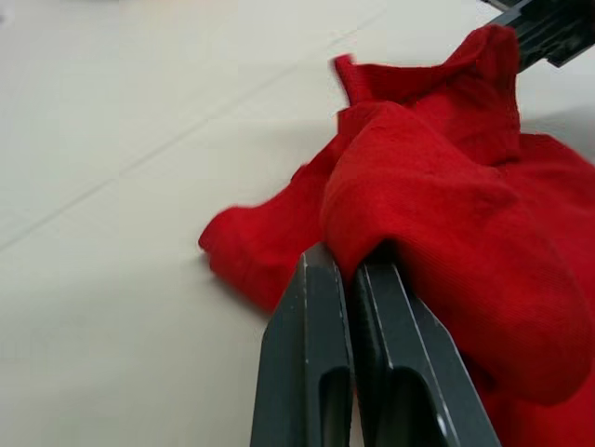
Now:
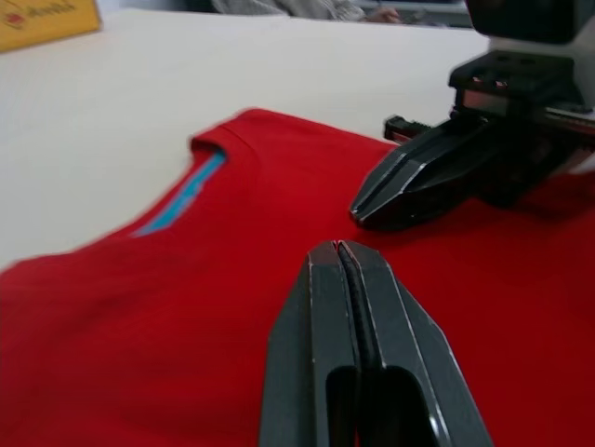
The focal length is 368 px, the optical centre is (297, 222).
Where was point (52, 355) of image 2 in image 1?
out of view
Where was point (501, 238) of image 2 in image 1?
out of view
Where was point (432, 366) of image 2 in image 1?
on the gripper
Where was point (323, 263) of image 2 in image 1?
on the gripper
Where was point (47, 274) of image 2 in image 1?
hidden
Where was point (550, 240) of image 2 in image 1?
out of view
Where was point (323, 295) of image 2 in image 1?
on the gripper
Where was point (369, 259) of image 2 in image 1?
on the gripper
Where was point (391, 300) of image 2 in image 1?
on the gripper
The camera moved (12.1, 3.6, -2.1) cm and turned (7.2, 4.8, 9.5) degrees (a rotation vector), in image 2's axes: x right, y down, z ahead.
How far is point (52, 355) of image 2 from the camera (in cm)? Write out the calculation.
Same point in image 1: out of view, so can't triangulate
Estimated depth ≈ 11.6 cm
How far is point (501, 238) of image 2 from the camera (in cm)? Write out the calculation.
Same point in image 1: out of view, so can't triangulate
Estimated depth ≈ 13.9 cm
